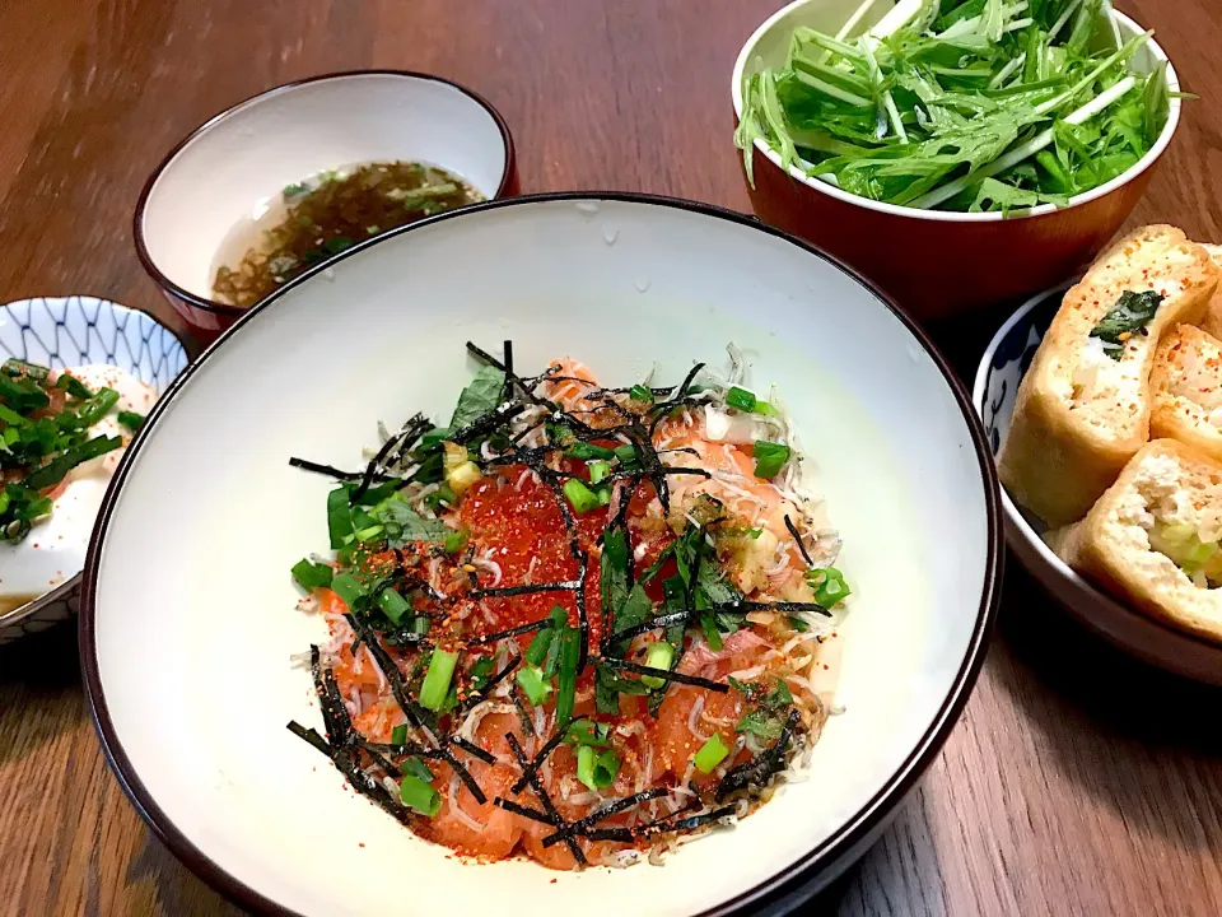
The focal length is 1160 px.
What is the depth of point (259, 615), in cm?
25.6
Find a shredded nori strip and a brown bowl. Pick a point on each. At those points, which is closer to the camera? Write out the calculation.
Shredded nori strip: at (545, 799), depth ≈ 23.1 cm
Brown bowl: at (298, 154), depth ≈ 37.9 cm
Depths: 23.1 < 37.9
Closer to the camera: shredded nori strip
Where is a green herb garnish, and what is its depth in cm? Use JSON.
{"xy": [1127, 320], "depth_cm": 25.3}
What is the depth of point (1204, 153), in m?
0.346
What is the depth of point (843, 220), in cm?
27.9
